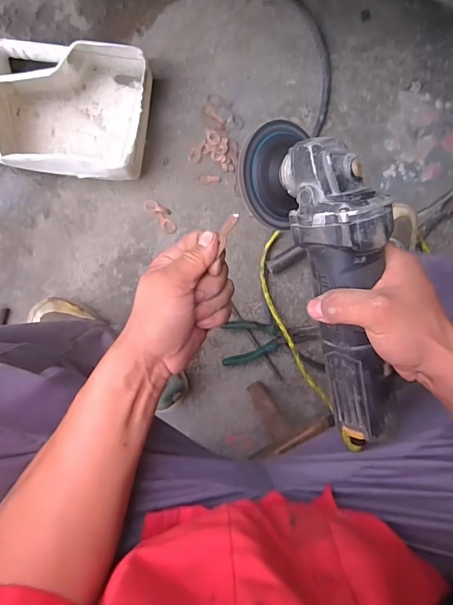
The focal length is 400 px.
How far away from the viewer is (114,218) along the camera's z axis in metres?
0.721

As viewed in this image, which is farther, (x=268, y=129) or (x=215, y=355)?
(x=215, y=355)

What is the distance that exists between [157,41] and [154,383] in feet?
2.129

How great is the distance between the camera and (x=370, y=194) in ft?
0.969

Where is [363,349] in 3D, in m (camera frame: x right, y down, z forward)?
(0.110, 0.036, 0.322)

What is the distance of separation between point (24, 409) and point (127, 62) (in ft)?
1.849

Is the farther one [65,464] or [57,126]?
[57,126]

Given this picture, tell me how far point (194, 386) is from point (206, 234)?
0.491 meters

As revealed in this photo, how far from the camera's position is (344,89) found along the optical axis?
709mm

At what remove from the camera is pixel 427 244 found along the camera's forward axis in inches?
29.63

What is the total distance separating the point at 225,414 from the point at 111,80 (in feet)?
2.107

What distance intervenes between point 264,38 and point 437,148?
39.1 cm

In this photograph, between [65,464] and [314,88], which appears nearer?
[65,464]

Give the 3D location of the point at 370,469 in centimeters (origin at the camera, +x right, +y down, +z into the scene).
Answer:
(13.9, 15.7, 39.8)

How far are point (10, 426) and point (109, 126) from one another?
55.4 centimetres

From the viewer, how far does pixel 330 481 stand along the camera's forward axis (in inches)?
15.99

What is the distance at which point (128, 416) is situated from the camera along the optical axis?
331 mm

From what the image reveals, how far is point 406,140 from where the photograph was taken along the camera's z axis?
731mm

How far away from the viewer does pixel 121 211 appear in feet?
2.359

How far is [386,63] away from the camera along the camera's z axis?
70.5cm

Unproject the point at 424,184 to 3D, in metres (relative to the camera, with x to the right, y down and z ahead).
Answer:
(0.388, -0.232, 0.749)
